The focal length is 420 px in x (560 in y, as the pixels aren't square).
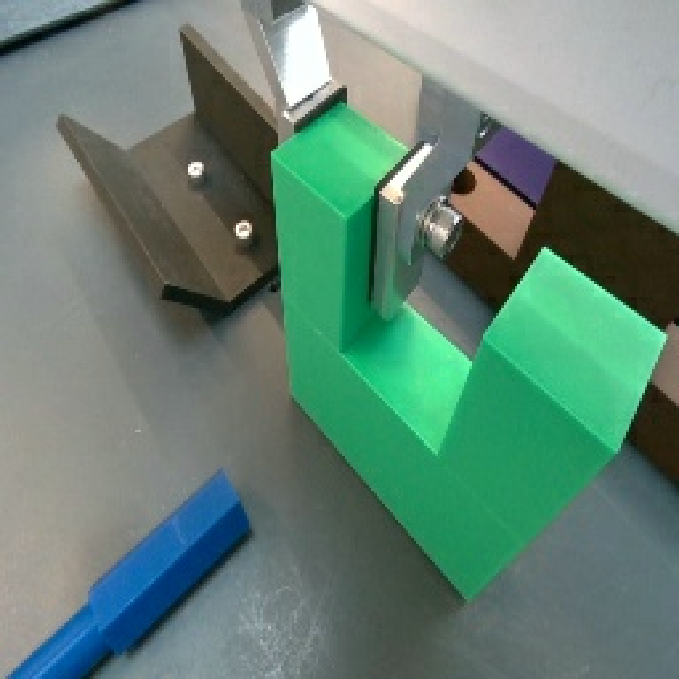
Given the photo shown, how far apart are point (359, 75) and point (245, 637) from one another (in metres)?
0.289

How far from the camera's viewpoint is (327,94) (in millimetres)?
136

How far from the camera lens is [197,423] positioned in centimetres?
19.1

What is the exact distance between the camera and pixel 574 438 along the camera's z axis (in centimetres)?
9.0

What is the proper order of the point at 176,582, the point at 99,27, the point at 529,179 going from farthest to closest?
1. the point at 99,27
2. the point at 529,179
3. the point at 176,582

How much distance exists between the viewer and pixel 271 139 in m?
0.210

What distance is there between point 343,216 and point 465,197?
0.125 m

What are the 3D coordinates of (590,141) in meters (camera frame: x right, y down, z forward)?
(0.038, -0.022, 0.061)

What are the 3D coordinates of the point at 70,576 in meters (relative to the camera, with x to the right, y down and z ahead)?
(-0.103, 0.070, 0.162)

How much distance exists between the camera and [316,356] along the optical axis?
16.4cm

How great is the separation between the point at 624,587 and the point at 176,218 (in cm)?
25.3

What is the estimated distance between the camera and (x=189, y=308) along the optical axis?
0.218 m

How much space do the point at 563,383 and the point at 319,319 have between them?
0.267 feet

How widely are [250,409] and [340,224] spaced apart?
102 millimetres

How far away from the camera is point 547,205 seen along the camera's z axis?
0.567 feet

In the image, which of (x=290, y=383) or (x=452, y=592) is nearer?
(x=452, y=592)

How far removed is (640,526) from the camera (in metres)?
0.175

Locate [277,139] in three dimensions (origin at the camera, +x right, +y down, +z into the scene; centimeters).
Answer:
(-2.7, -7.5, 20.7)

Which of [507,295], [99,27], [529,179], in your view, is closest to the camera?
[507,295]

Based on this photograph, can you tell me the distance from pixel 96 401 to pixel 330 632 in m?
0.132

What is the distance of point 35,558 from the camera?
6.47 inches

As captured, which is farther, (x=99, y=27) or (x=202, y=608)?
(x=99, y=27)

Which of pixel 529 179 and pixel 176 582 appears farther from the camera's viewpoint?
pixel 529 179
